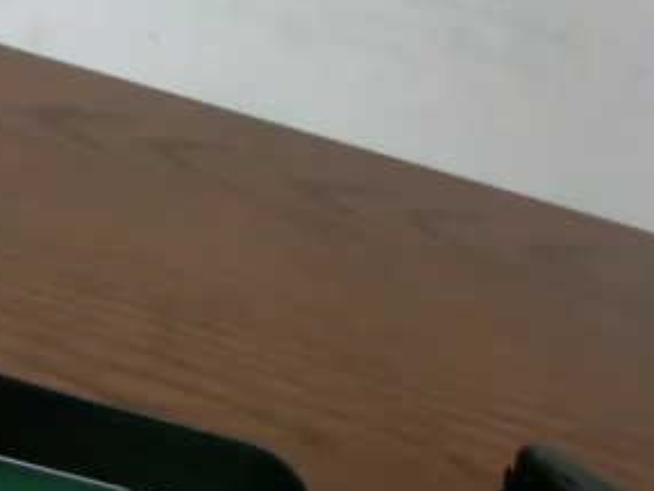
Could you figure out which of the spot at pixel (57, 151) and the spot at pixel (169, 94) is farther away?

spot at pixel (169, 94)

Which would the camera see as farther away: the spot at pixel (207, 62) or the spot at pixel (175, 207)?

spot at pixel (207, 62)

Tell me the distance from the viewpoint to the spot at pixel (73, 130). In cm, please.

48.1

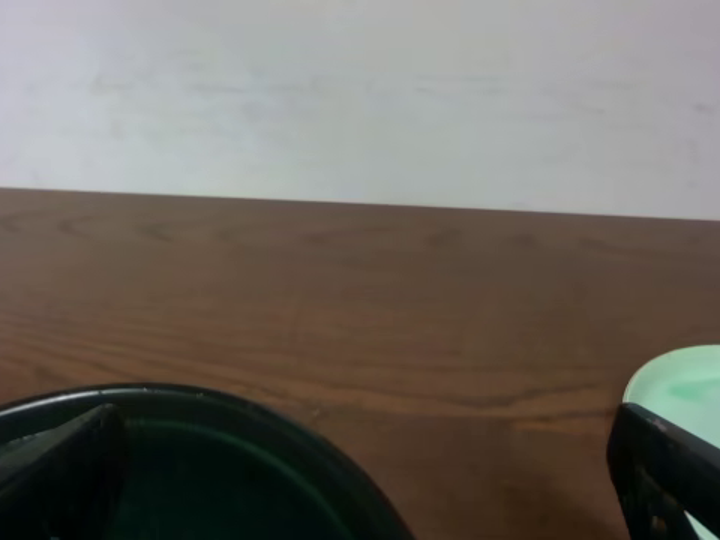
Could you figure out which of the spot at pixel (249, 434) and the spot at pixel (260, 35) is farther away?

spot at pixel (260, 35)

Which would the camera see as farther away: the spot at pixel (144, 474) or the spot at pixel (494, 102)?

spot at pixel (494, 102)

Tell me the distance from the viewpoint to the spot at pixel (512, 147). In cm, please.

55.1

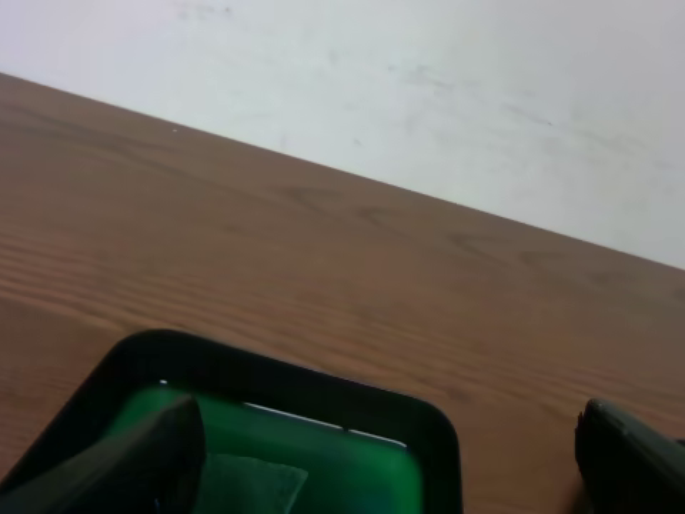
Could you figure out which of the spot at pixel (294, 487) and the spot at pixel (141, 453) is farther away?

spot at pixel (294, 487)

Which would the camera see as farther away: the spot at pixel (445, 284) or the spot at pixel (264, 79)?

spot at pixel (264, 79)

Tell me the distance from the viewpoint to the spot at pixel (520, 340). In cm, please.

40.5

